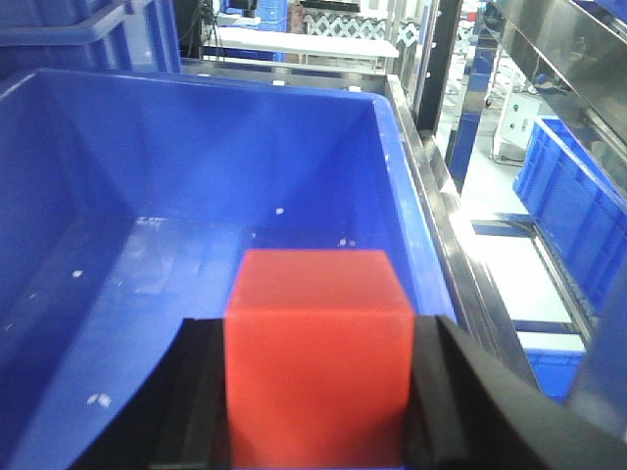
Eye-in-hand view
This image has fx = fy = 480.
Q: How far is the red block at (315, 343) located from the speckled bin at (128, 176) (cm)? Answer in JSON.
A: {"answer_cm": 49.8}
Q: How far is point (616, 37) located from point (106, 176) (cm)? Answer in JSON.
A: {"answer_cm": 53.2}
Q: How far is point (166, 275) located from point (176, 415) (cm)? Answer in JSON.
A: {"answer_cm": 43.4}
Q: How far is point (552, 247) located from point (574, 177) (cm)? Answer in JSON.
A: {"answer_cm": 14.2}
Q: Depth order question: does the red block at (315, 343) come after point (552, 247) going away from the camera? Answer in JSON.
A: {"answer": false}
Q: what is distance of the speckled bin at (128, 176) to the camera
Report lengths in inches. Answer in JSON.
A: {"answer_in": 21.0}
